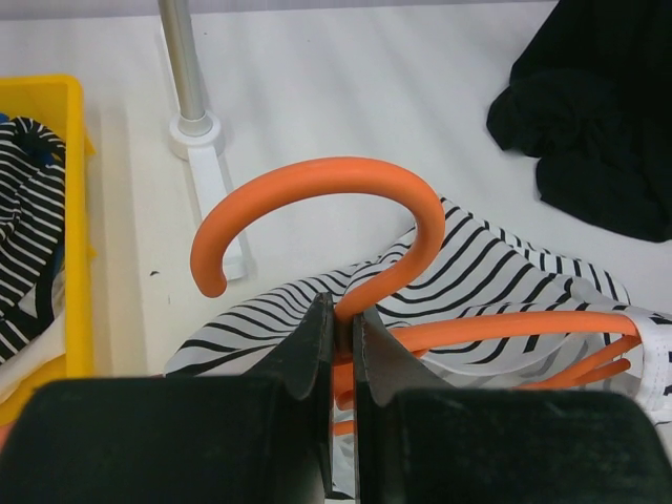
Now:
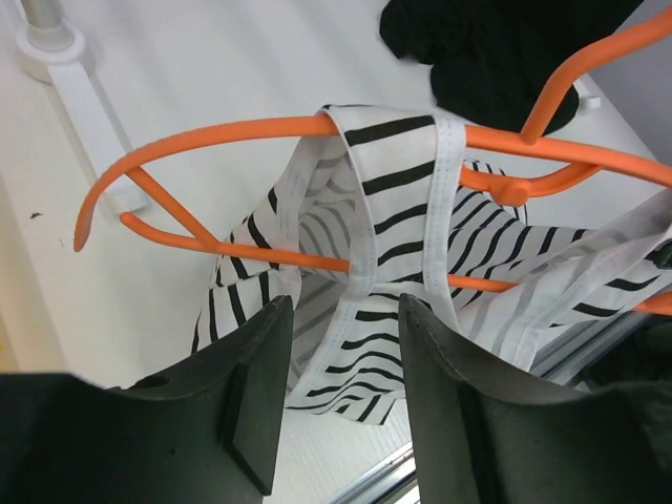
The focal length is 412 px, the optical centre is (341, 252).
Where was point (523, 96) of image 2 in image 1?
[642, 196]
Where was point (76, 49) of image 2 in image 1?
[212, 135]
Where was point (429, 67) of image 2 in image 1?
[536, 160]
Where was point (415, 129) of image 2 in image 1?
moved
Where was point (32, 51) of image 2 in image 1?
[179, 136]
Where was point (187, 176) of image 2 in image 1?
[284, 251]
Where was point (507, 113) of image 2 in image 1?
[623, 216]
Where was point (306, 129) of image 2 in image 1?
moved
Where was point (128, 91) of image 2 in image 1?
[247, 170]
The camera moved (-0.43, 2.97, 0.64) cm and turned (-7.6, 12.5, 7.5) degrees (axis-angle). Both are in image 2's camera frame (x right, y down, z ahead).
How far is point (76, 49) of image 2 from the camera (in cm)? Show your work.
Match in image 1: (212, 135)
Lens distortion: small
Corrected for the turn = (212, 135) rotated by (7.6, -12.5, -7.5) degrees = (74, 84)
Disparity in y = 84 - 49 = 35 px
Pixels from centre = 84 - 252 = -168 px
Depth = (focal length * move down - pixels from centre * move ahead) / disparity = (412 * 2.97 - (-168) * 0.64) / 35 = (1223.64 - (-107.52)) / 35 = 1331.16 / 35 = 38.0 cm
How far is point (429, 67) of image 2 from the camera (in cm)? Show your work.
Match in image 1: (536, 160)
Lens distortion: small
Corrected for the turn = (536, 160) rotated by (7.6, -12.5, -7.5) degrees = (424, 91)
Disparity in y = 91 - 67 = 24 px
Pixels from centre = 91 - 252 = -161 px
Depth = (focal length * move down - pixels from centre * move ahead) / disparity = (412 * 2.97 - (-161) * 0.64) / 24 = (1223.64 - (-103.04)) / 24 = 1326.68 / 24 = 55.3 cm
